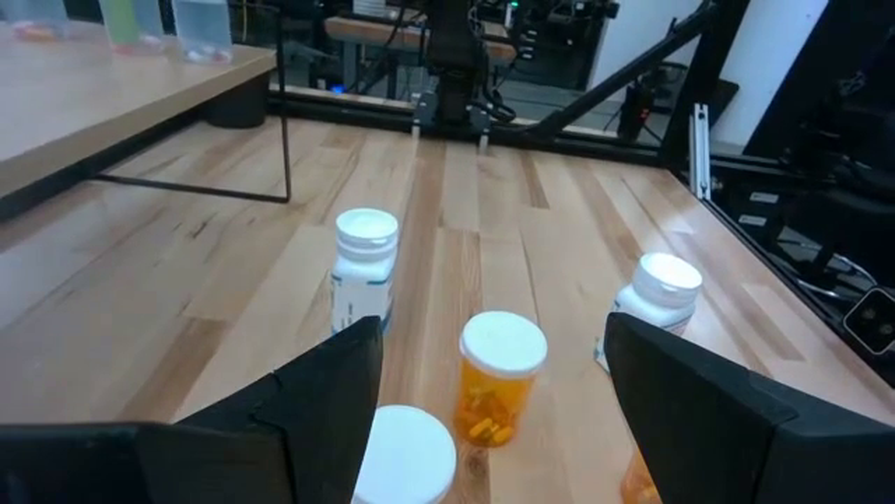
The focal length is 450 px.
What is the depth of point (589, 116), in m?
0.855
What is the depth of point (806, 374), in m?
0.342
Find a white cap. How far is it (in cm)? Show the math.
Location: (501, 340)
Edges: (465, 325), (541, 363)
Span in the image = √((541 − 465)² + (363 − 325)²) = 85 px
Real span ≈ 4.3 cm
Depth = focal length × real span ÷ span in the image = 450 × 4.3 ÷ 85 = 22.8 cm
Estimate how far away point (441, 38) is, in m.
0.626
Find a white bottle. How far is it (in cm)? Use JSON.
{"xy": [657, 298], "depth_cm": 27.7}
